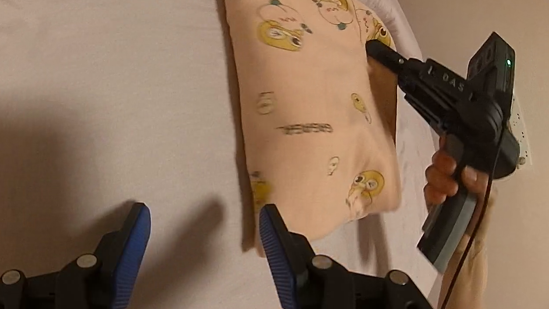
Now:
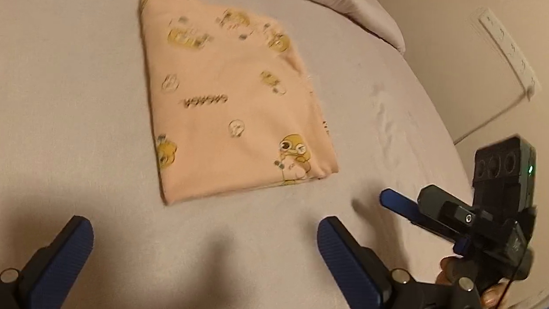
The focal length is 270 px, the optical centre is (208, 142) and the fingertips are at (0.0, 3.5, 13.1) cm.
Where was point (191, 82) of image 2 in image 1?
[289, 102]
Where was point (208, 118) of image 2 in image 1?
[306, 151]
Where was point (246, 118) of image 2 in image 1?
[339, 153]
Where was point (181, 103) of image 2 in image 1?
[278, 131]
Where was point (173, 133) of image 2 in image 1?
[269, 170]
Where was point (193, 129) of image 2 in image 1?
[292, 167]
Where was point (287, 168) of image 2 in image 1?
[352, 203]
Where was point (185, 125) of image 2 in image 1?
[283, 161]
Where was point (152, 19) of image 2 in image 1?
[235, 4]
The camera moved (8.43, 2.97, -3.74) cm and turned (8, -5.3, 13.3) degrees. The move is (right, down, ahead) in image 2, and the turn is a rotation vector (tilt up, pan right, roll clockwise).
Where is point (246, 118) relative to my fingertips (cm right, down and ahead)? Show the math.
Same point in image 1: (339, 153)
Lens distortion: too large to triangulate
Depth by eye ≈ 20.8 cm
Right of the camera = (x - centre x) * depth / focal length = (246 - 208) * 20.8 / 270 = 2.9 cm
Down from the camera = (y - centre y) * depth / focal length = (118 - 142) * 20.8 / 270 = -1.8 cm
From the fingertips = (right, down, depth) - fingertips = (2.9, -1.8, 20.8) - (0.0, 3.5, 13.1) = (2.9, -5.3, 7.7) cm
Between the fingers? no
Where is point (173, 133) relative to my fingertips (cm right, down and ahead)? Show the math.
Same point in image 1: (269, 170)
Lens distortion: small
Corrected for the turn = (269, 170) rotated by (-8, 5.3, -13.3) degrees = (307, 191)
Disparity in x = 307 - 173 = 134 px
Pixels from centre = 307 - 208 = 99 px
Depth = (focal length * move right - pixels from centre * move ahead) / disparity = (270 * 8.43 - 99 * (-3.74)) / 134 = (2276.1 - (-370.26)) / 134 = 2646.36 / 134 = 19.7 cm
Right of the camera = (x - centre x) * depth / focal length = (173 - 208) * 19.7 / 270 = -2.6 cm
Down from the camera = (y - centre y) * depth / focal length = (133 - 142) * 19.7 / 270 = -0.7 cm
From the fingertips = (right, down, depth) - fingertips = (-2.6, -0.7, 19.7) - (0.0, 3.5, 13.1) = (-2.6, -4.2, 6.6) cm
Between the fingers? no
